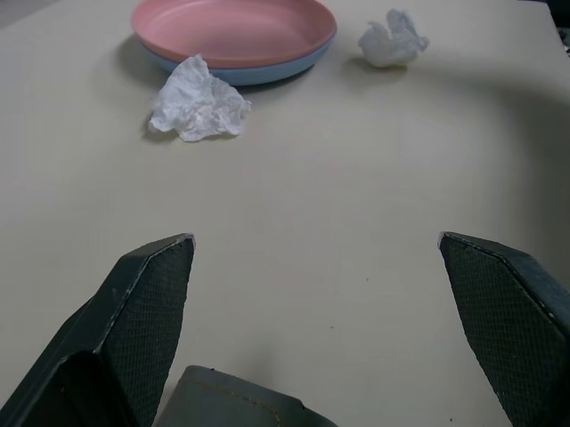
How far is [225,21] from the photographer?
394 mm

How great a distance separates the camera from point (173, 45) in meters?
0.343

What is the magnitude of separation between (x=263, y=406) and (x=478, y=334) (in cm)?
8.3

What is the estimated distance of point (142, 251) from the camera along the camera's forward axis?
7.9cm

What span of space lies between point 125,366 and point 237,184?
0.588 ft

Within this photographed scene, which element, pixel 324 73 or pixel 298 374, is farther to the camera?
pixel 324 73

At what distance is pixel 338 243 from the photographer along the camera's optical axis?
0.663 feet

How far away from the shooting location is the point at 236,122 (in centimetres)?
27.0

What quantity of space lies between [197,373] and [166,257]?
0.076 m

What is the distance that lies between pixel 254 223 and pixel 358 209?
0.065 meters

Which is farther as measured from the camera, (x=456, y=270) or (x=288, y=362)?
(x=288, y=362)

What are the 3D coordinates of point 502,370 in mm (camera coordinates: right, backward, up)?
(46, -73, -33)

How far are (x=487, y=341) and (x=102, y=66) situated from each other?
1.260ft

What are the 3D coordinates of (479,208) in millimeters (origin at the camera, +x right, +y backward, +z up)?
(124, -223, 5)

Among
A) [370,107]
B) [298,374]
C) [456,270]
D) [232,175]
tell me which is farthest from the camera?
[370,107]

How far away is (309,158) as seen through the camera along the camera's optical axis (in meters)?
0.253

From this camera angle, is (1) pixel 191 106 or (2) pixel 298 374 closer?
(2) pixel 298 374

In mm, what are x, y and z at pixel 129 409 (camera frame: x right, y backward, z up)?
(-28, -62, -35)

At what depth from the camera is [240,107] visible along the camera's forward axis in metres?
0.273

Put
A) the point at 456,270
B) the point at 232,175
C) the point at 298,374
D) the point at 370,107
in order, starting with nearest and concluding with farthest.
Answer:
the point at 456,270 → the point at 298,374 → the point at 232,175 → the point at 370,107

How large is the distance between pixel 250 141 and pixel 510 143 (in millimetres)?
201

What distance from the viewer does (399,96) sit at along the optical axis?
311 millimetres

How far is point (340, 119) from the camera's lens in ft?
0.936
